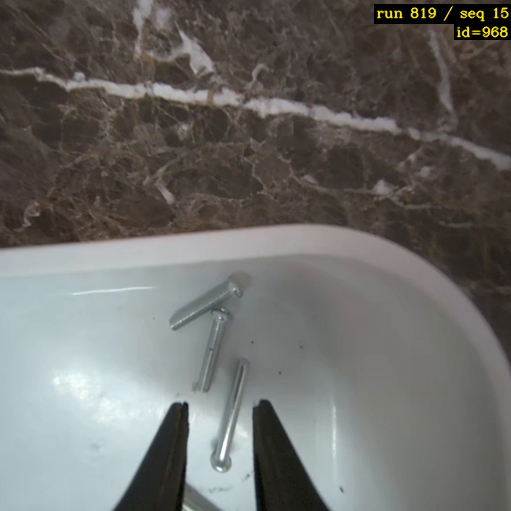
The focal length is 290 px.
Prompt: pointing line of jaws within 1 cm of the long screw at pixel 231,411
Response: no

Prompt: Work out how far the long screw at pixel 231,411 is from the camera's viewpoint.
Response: 12.5 cm

